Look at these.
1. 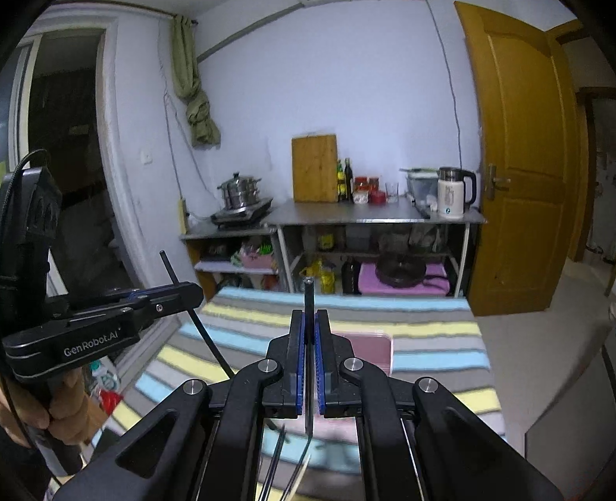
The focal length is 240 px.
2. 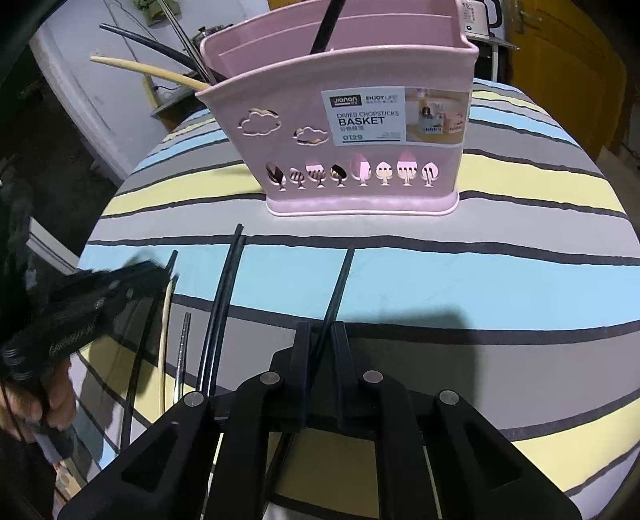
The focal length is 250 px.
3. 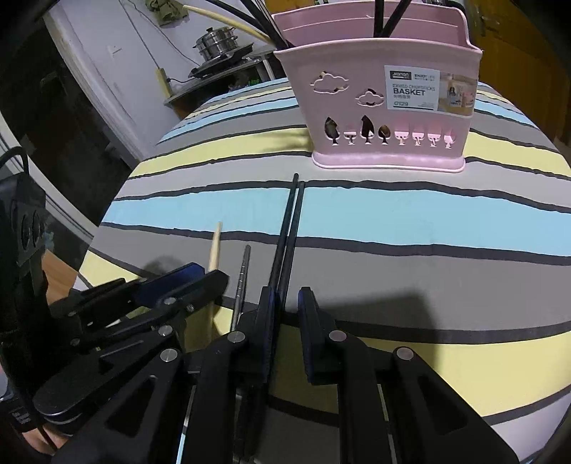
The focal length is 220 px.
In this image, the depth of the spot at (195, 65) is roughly 1.184 m.
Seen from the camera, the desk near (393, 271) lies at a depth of 0.114 m.
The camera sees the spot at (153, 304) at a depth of 0.127 m.
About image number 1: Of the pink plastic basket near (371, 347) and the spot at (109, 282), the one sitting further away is the spot at (109, 282).
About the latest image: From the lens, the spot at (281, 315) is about 0.123 m away.
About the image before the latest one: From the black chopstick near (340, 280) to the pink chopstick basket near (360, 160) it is 0.069 m.
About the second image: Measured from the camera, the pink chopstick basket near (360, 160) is 0.128 m away.
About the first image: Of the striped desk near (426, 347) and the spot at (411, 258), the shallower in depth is the striped desk near (426, 347).
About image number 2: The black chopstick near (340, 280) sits 0.136 m from the camera.
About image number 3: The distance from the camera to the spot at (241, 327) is 0.086 m.
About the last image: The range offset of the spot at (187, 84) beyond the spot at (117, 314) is 0.976 m.
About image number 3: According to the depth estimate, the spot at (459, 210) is 0.115 m from the camera.
